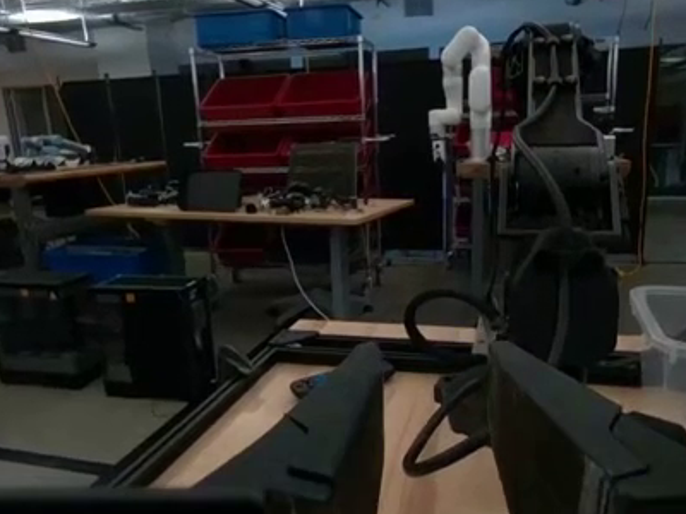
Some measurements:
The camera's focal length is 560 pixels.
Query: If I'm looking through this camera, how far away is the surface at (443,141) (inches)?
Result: Approximately 109.6 inches.
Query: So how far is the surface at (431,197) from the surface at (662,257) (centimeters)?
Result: It comes to 173.5 centimeters.
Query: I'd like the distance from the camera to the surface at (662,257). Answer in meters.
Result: Somewhere near 3.844 meters.
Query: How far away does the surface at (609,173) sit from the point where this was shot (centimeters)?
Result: It's roughly 35.9 centimeters from the lens.
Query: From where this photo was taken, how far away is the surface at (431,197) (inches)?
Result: About 150.6 inches.
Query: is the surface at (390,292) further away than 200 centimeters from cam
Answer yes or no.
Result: Yes
